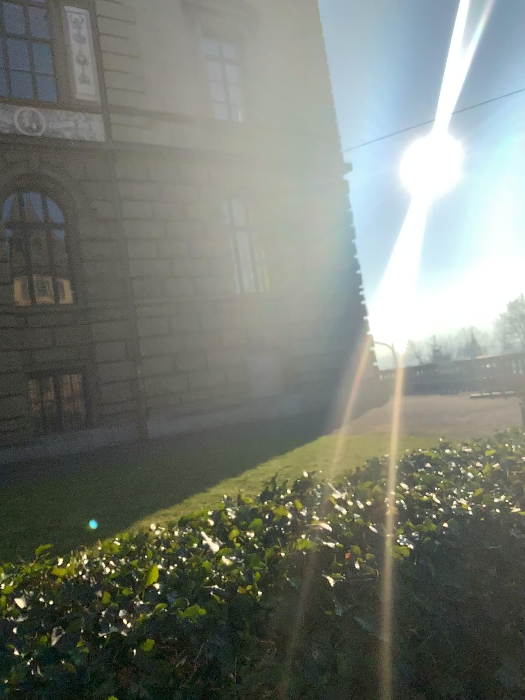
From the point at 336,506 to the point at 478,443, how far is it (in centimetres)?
84

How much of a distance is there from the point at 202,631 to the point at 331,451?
1.36 m

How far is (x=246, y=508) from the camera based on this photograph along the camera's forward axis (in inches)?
71.7

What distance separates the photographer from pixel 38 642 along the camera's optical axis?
1.15 metres

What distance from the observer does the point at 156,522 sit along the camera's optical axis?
1784 millimetres

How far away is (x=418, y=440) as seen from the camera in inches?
98.3

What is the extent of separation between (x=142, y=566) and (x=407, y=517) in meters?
0.77

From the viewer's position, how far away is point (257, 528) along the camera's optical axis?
1641 millimetres

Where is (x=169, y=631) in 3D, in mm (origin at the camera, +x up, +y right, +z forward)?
(-604, -192, 1227)

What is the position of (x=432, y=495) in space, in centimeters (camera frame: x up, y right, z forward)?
(-48, 54, 185)

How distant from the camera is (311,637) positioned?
1.30 meters

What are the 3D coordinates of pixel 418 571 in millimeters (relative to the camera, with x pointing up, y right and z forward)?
(-581, 399, 1490)

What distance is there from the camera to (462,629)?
1441mm

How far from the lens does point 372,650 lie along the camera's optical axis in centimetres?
131

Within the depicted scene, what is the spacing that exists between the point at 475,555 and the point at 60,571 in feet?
3.57

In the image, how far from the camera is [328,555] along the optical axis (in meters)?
1.51
